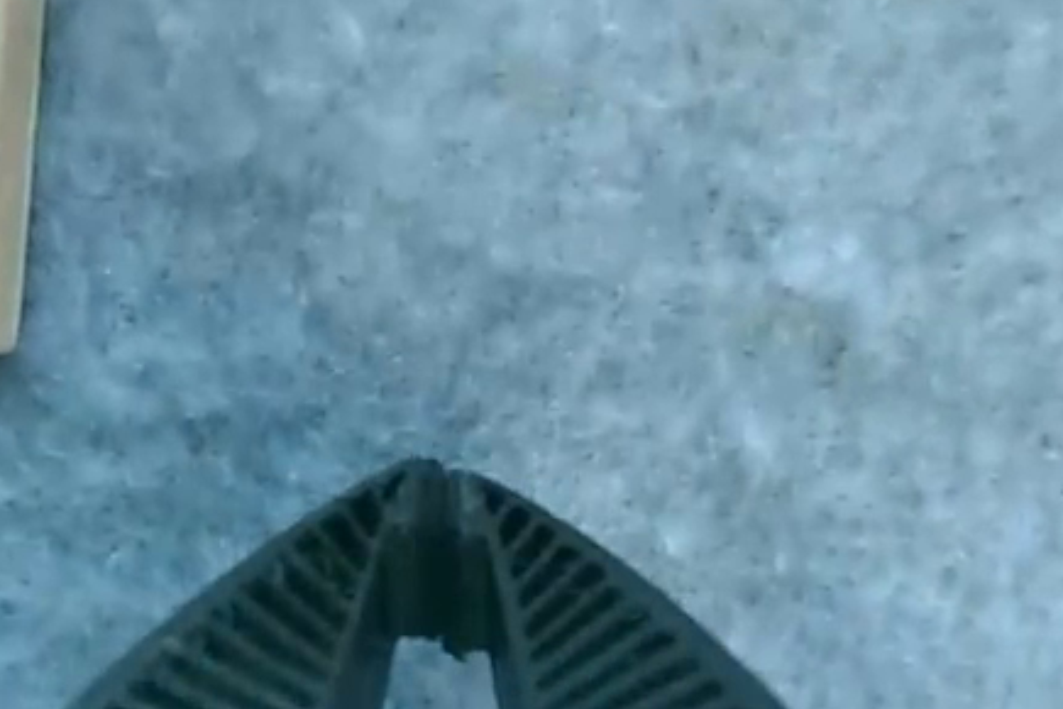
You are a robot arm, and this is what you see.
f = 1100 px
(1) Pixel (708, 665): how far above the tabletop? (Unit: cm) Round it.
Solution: 4
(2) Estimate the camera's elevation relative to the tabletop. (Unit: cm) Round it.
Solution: 13
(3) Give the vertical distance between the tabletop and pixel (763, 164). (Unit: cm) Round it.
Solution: 0
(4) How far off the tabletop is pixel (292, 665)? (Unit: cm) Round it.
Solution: 4
